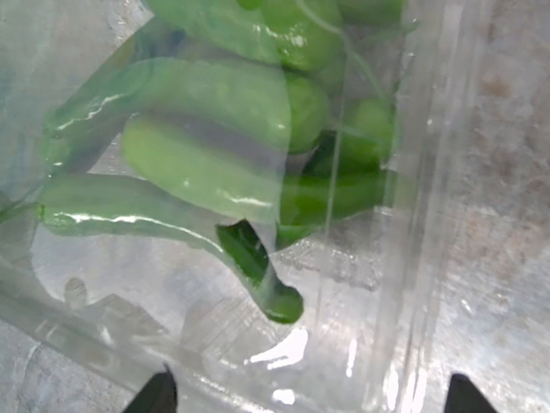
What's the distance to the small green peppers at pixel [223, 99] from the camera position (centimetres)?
About 13.0 centimetres from the camera.

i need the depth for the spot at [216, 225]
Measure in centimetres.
The spot at [216, 225] sits about 15.1 centimetres away.

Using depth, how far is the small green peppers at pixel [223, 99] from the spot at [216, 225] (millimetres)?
About 42 millimetres.

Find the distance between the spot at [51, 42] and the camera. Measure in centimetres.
Its depth is about 22.5 centimetres.

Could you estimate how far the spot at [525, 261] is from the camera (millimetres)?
It's roughly 135 millimetres from the lens.

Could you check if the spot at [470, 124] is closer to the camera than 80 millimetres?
No

